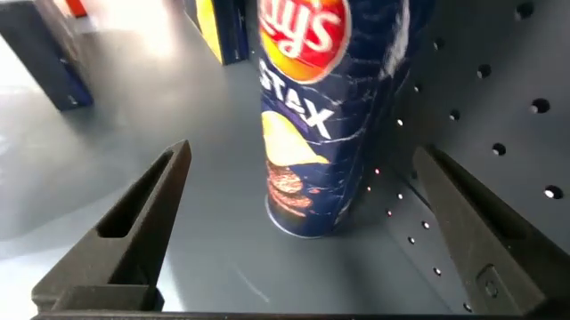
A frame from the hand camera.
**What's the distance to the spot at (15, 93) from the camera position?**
Approx. 30.9 cm.

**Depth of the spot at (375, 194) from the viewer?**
Approx. 21.5 cm.

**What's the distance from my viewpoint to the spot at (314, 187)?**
Approx. 16.3 cm.

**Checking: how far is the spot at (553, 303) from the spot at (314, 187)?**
Approx. 10.9 cm.

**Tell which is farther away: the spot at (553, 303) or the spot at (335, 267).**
The spot at (335, 267).

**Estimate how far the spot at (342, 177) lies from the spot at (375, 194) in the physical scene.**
Approx. 7.3 cm.

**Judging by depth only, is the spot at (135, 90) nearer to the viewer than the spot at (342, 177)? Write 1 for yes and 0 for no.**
0

